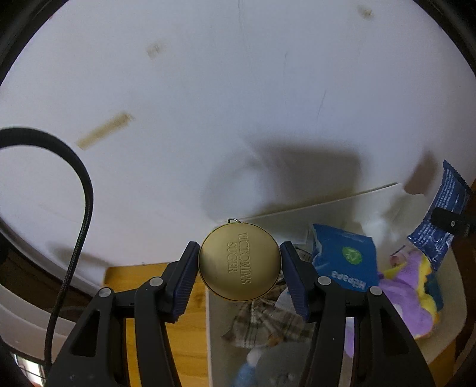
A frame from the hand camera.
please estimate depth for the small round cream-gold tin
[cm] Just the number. 9.9
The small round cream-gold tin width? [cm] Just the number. 4.9
